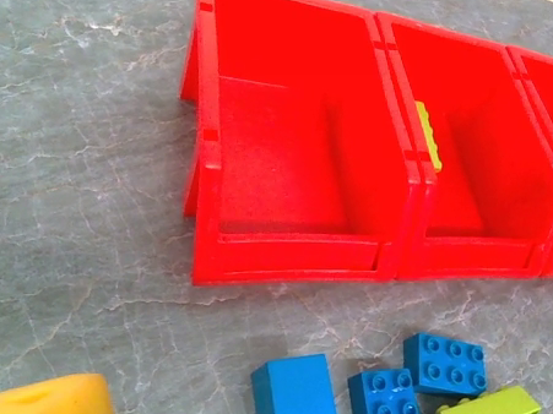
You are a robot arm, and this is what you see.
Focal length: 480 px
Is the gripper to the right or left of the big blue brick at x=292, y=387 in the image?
right
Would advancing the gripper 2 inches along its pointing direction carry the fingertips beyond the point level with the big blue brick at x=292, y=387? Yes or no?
no
